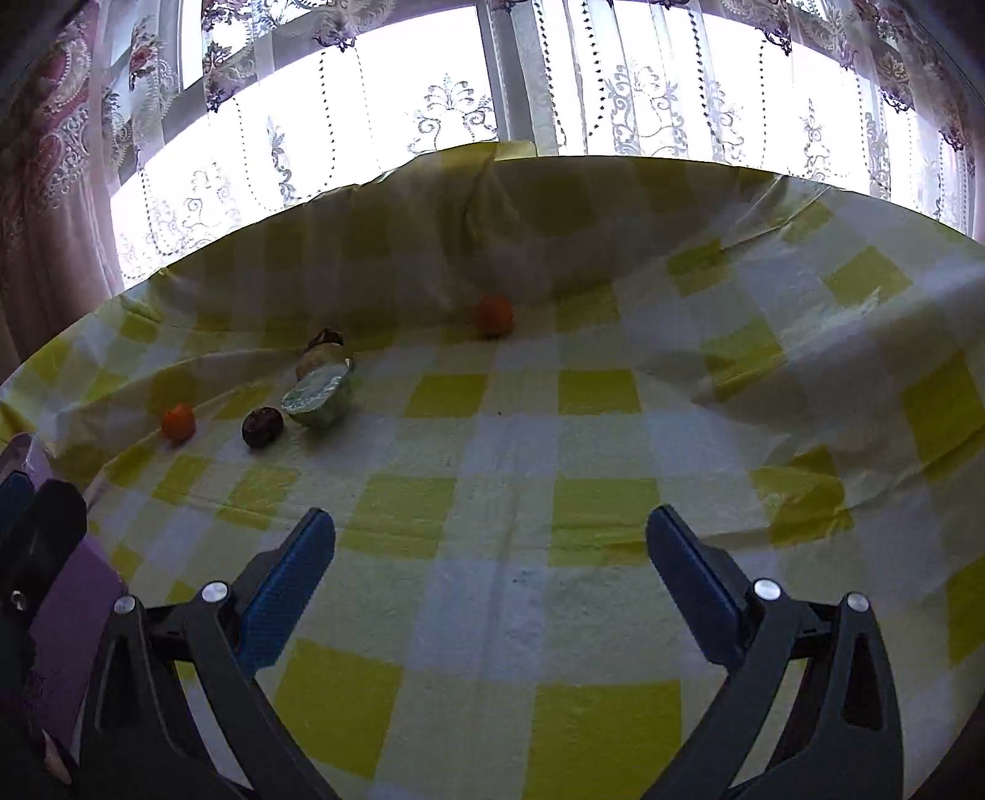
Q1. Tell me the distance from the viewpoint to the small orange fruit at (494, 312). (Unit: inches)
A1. approximately 13.4 in

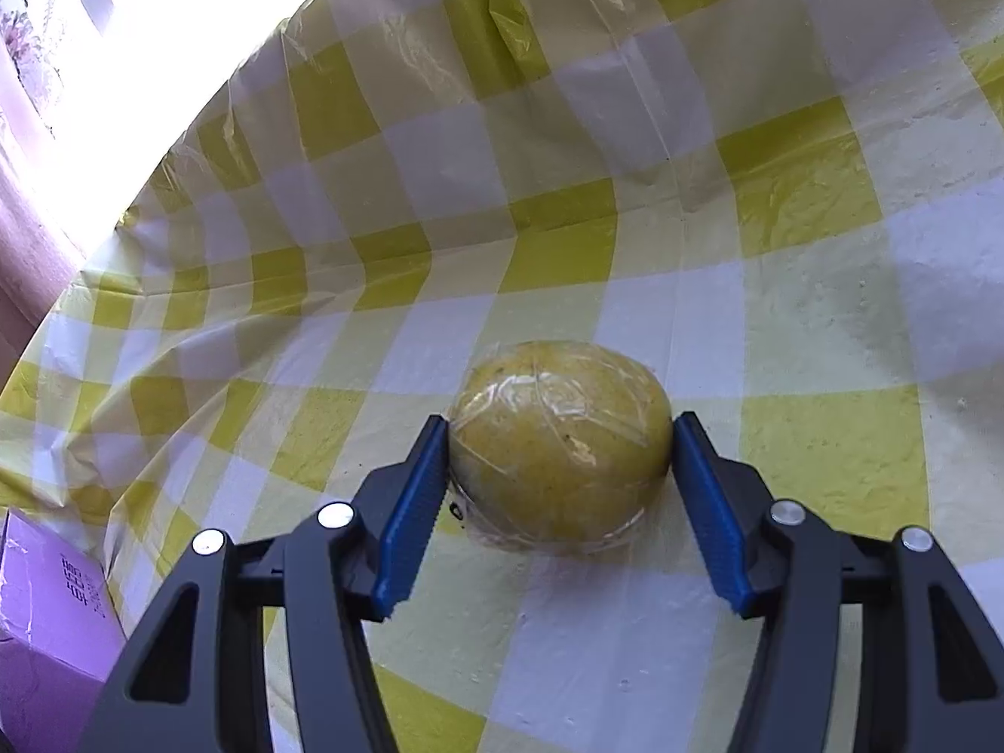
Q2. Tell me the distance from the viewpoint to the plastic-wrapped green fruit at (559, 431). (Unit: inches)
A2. approximately 3.9 in

